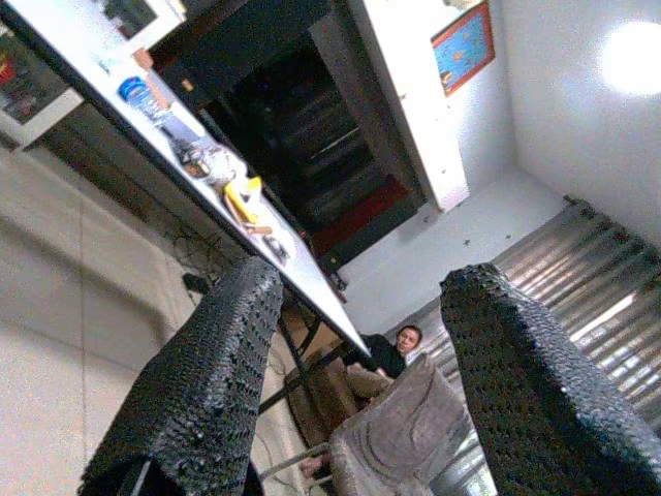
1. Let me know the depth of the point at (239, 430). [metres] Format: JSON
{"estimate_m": 0.066}
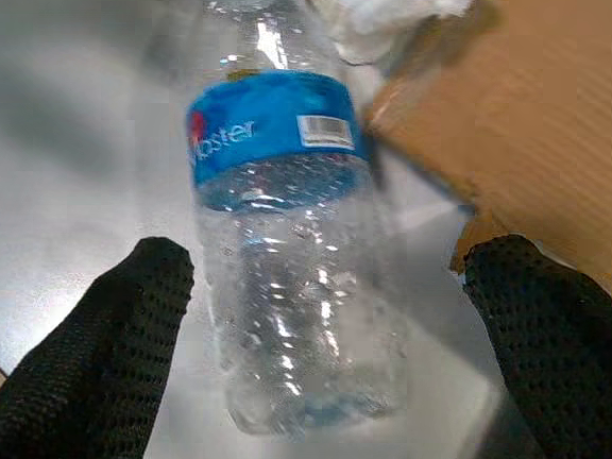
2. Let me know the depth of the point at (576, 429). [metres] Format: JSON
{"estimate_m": 0.065}
